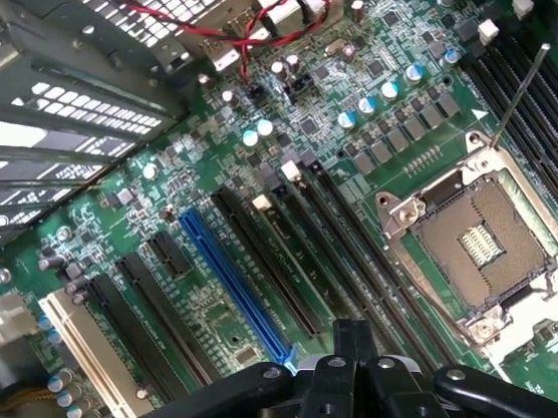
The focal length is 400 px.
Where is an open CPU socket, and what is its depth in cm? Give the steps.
Pixel: (491, 249)
Opposite edges: (436, 178), (539, 326)
Size in pixels = √((539 − 436)² + (326 − 178)²) = 180 px
Physical size ≈ 8.8 cm
Distance from the camera = focal length × physical size ÷ size in pixels = 400 × 8.8 ÷ 180 = 19.6 cm
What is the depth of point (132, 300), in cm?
21.3
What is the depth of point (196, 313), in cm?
21.2
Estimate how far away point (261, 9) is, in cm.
18.3
